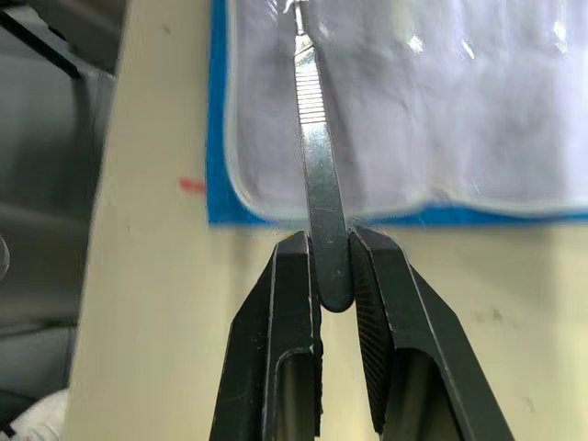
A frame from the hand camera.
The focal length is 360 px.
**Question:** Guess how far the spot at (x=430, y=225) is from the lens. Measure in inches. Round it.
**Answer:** 6 inches

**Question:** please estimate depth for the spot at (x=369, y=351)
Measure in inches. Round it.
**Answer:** 3 inches

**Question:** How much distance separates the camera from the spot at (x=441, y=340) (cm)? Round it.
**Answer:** 6 centimeters

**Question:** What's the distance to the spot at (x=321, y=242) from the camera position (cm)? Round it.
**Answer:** 9 centimeters

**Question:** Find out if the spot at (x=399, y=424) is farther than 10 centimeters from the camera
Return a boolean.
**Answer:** false

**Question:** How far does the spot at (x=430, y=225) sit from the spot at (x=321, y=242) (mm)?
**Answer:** 68 millimeters

